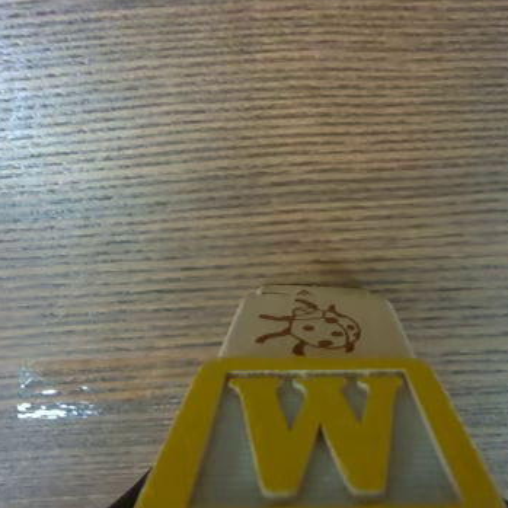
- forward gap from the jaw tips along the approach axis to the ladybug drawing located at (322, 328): 9 millimeters
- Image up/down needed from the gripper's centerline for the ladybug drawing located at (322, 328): Up
